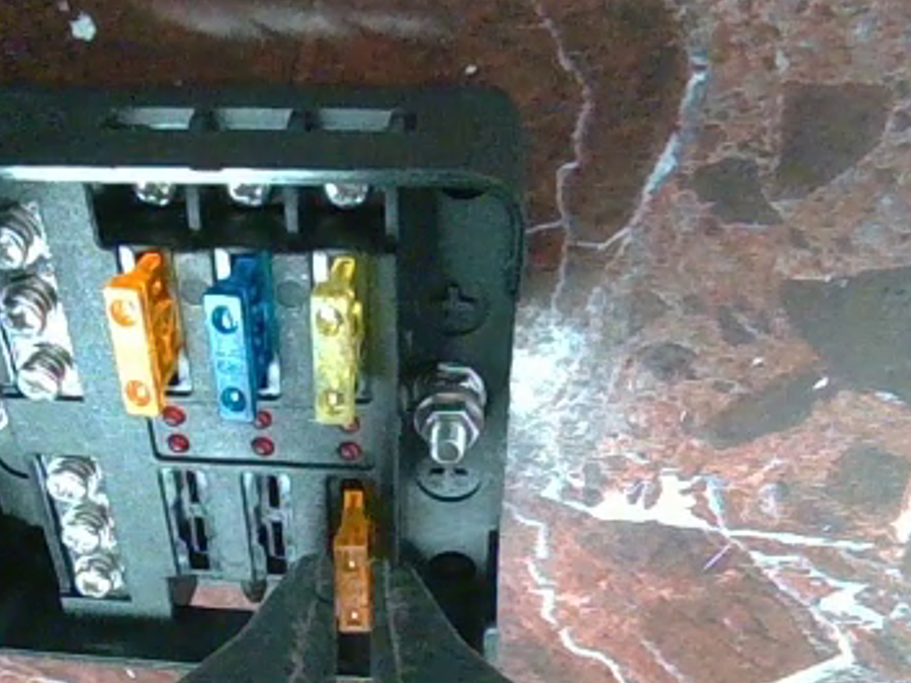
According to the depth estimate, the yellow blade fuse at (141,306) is thirteen centimetres from the camera.
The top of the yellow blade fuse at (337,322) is three centimetres above the table.
